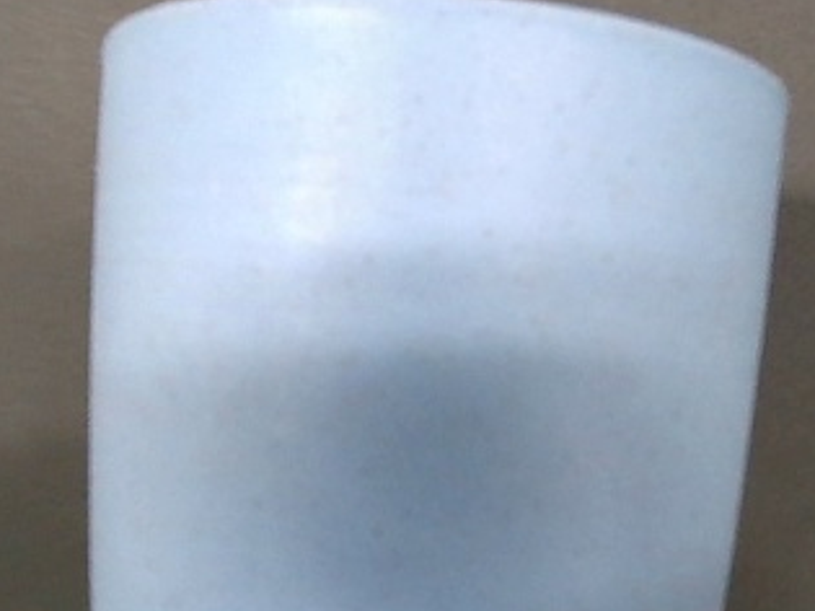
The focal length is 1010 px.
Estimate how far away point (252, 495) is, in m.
0.091
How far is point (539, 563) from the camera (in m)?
0.092
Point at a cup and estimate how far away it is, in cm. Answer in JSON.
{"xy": [433, 244], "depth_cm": 8.6}
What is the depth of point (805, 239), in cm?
17.1
